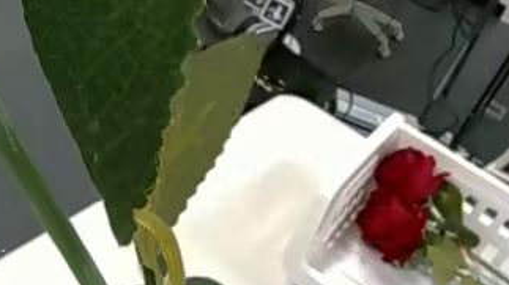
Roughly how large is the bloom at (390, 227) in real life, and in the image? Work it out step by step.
Real size ≈ 7.5 cm
Edge pixels: (359, 213), (422, 241)
Size in the image = √((422 - 359)² + (241 - 213)²) = 69 px
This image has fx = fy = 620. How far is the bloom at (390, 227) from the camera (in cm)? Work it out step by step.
Depth = focal length × real size / size in the image = 620 × 7.5 / 69 = 67.4 cm
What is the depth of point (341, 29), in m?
3.575
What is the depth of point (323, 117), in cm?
98.2
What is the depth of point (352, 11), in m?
3.607
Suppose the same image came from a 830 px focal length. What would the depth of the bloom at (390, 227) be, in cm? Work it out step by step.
Depth = focal length × real size / size in the image = 830 × 7.5 / 69 = 90.2 cm
